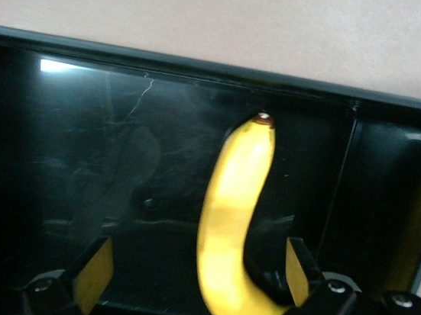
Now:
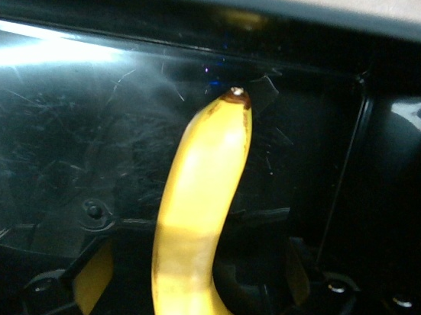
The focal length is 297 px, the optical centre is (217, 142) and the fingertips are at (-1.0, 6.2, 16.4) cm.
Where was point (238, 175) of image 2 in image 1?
[265, 175]
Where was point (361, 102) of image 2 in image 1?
[353, 123]
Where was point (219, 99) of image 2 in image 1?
[251, 121]
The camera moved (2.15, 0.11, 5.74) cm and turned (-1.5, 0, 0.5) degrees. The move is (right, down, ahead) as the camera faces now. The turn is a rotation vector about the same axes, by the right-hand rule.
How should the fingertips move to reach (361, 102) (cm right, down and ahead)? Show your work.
In image 1: (353, 123)
Lens distortion: small
With the camera's turn undone = (353, 123) rotated by (1.5, 0, -0.5) degrees = (353, 114)
Parallax in y = 114 - 102 = 12 px
Pixels from centre = 114 - 142 = -28 px
Depth = (focal length · move down - pixels from centre · move ahead) / parallax = (297 · 0.11 - (-28) · 5.74) / 12 = (32.67 - (-160.72)) / 12 = 193.39 / 12 = 16.1 cm
Right of the camera = (x - centre x) · depth / focal length = (361 - 217) · 16.1 / 297 = 7.8 cm
Down from the camera = (y - centre y) · depth / focal length = (102 - 142) · 16.1 / 297 = -2.2 cm
From the fingertips = (right, down, depth) - fingertips = (7.8, -2.2, 16.1) - (-1.0, 6.2, 16.4) = (8.8, -8.4, -0.3) cm
If I closed now, would that point be between the fingertips? no
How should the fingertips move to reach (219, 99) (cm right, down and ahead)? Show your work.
In image 1: (251, 121)
Lens distortion: small
With the camera's turn undone = (251, 121) rotated by (1.5, 0, -0.5) degrees = (251, 113)
Parallax in x = 251 - 219 = 32 px
Pixels from centre = 251 - 217 = 34 px
Depth = (focal length · move right - pixels from centre · move ahead) / parallax = (297 · 2.15 - 34 · 5.74) / 32 = (638.55 - 195.16) / 32 = 443.39 / 32 = 13.9 cm
Right of the camera = (x - centre x) · depth / focal length = (219 - 217) · 13.9 / 297 = 0.1 cm
Down from the camera = (y - centre y) · depth / focal length = (99 - 142) · 13.9 / 297 = -2.0 cm
From the fingertips = (right, down, depth) - fingertips = (0.1, -2.0, 13.9) - (-1.0, 6.2, 16.4) = (1.1, -8.2, -2.5) cm
If I closed now, would that point be between the fingertips? no
